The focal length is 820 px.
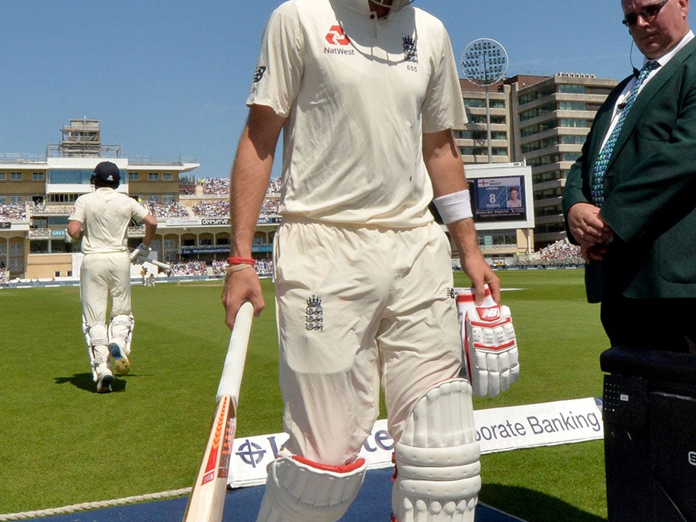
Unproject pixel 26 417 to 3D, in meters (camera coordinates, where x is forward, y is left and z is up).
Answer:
(7.27, 2.83, -1.37)

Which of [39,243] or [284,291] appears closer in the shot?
[284,291]

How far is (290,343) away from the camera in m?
2.54

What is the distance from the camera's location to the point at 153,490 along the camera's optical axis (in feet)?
15.6

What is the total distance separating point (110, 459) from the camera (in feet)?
18.4

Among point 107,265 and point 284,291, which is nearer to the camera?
point 284,291

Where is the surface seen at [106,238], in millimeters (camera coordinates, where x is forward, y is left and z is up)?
(8863, 2605, 249)

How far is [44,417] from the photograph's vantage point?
23.7ft

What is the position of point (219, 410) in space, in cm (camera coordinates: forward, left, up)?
(227, 36, -41)

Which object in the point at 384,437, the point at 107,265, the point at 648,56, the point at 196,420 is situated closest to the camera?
the point at 648,56

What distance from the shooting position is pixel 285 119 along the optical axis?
8.96 feet

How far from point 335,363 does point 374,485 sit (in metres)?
2.58

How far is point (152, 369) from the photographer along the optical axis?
10.4 metres

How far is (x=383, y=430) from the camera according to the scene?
5.42m

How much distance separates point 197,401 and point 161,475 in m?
2.74

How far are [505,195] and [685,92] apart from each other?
2878cm

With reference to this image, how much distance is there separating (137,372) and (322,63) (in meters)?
8.25

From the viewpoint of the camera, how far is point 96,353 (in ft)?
28.5

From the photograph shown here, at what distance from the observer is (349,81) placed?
8.46 feet

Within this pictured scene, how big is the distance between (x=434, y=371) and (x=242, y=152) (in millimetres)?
954

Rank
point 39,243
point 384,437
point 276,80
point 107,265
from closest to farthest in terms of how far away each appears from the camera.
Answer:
1. point 276,80
2. point 384,437
3. point 107,265
4. point 39,243

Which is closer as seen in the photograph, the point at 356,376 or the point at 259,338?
the point at 356,376

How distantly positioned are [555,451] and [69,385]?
5920 mm
